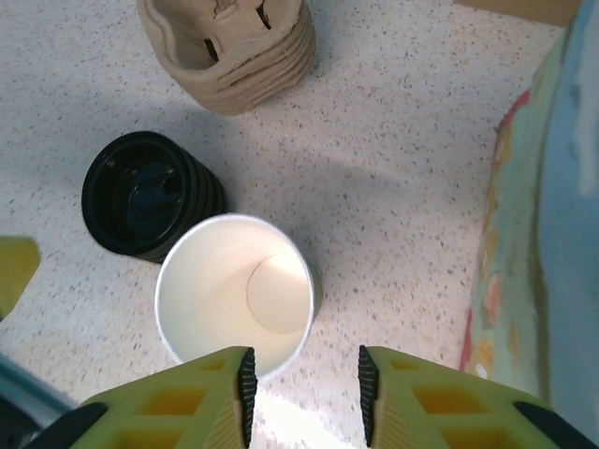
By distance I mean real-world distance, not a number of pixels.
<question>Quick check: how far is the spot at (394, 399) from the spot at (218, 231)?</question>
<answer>16.0 centimeters</answer>
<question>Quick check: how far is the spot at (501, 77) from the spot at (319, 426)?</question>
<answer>30.1 centimeters</answer>
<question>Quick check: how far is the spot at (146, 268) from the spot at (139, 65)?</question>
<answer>20.0 centimeters</answer>
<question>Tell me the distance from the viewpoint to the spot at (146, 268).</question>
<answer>32.6 centimeters</answer>
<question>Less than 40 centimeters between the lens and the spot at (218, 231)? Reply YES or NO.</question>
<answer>YES</answer>
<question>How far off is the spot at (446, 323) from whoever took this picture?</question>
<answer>26.5 centimeters</answer>
